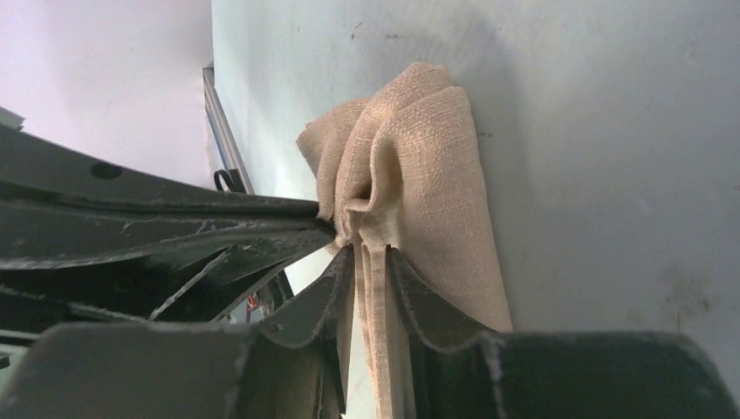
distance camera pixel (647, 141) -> 7.6 cm.
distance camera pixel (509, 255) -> 11.3 cm.
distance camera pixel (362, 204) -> 12.7 cm.
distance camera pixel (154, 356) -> 3.1 cm.
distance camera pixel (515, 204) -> 10.8 cm.
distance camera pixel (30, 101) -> 51.8 cm.
